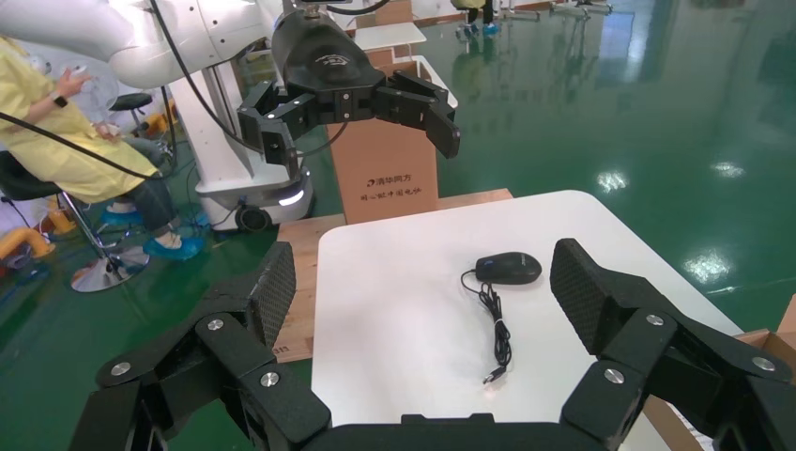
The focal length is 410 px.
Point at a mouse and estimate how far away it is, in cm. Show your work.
Location: (512, 268)
Endpoints: (475, 268), (541, 268)
Span in pixels = 541 - 475 = 66 px
True span ≈ 10.7 cm
Depth = focal length × true span / span in pixels = 410 × 10.7 / 66 = 66.5 cm
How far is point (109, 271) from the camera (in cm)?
218.6
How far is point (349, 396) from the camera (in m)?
0.52
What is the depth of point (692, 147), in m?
2.43
